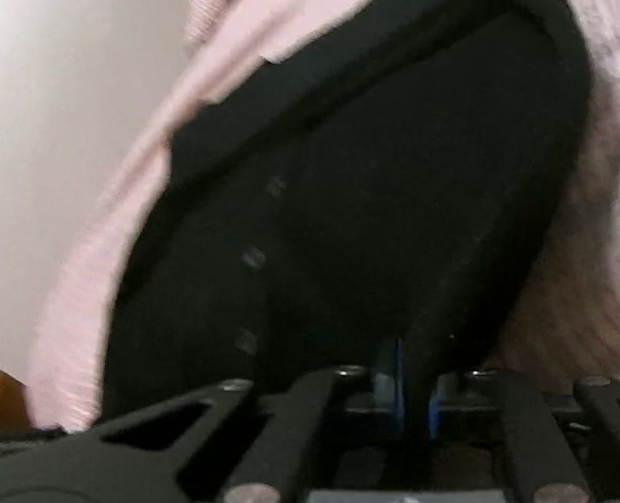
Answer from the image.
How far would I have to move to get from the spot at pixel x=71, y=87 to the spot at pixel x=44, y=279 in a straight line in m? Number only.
0.87
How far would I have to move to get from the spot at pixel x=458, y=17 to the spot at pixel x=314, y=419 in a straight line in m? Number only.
0.25
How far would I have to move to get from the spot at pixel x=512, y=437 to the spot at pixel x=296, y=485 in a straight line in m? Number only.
0.03
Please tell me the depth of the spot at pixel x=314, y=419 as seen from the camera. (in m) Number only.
0.08
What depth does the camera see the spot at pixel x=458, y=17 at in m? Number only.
0.26
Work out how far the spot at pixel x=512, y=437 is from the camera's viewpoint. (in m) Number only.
0.07
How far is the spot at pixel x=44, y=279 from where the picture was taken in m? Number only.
1.92
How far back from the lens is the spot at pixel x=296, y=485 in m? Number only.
0.06
